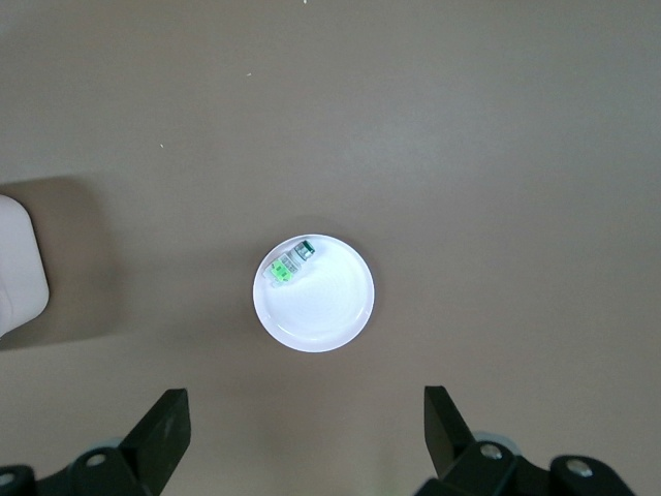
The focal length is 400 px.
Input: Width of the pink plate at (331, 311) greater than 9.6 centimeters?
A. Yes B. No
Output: A. Yes
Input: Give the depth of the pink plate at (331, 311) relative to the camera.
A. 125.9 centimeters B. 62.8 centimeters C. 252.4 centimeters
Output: B. 62.8 centimeters
